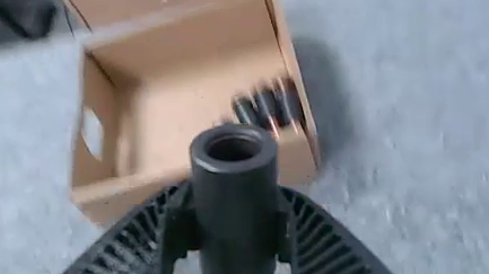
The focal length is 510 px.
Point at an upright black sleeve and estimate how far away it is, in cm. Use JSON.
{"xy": [235, 182], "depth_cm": 11.0}
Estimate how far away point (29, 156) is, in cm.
53.2
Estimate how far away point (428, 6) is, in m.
0.483
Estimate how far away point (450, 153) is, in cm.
38.7
